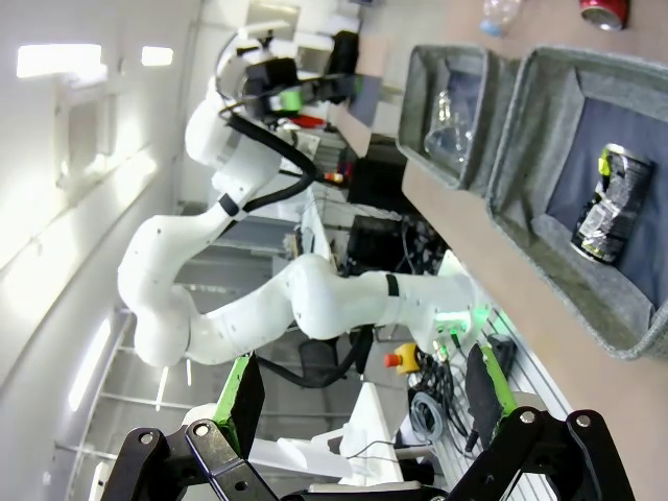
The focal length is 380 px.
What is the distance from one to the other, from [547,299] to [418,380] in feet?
2.10

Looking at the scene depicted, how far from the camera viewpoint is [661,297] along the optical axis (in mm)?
249

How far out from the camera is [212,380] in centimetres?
292.8

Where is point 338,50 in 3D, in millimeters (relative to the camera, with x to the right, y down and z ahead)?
(32, -1023, 1692)

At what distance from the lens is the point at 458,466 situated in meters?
0.74

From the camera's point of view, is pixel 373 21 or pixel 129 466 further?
pixel 373 21

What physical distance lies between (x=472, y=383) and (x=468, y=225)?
20.86 inches

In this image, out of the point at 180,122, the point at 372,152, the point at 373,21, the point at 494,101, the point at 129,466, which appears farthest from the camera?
the point at 180,122

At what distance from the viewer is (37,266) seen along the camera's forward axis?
5.895 feet

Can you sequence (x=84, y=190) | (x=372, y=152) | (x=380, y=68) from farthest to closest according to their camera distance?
(x=84, y=190), (x=372, y=152), (x=380, y=68)

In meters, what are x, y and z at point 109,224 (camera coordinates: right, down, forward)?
(-1.800, -0.280, 2.736)

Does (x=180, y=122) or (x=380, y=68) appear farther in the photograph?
(x=180, y=122)

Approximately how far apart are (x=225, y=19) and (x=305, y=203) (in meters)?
3.02

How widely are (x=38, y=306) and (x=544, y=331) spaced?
8.109 feet

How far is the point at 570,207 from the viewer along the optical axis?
0.38 meters

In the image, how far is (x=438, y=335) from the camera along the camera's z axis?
0.82 metres

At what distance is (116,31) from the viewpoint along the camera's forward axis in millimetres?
2282

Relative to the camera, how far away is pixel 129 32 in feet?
8.17

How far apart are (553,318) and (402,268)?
258.2 centimetres

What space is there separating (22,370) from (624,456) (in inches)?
100.68

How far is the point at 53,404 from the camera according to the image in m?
1.97

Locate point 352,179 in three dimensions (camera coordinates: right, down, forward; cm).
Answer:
(9.5, -38.1, 178.9)
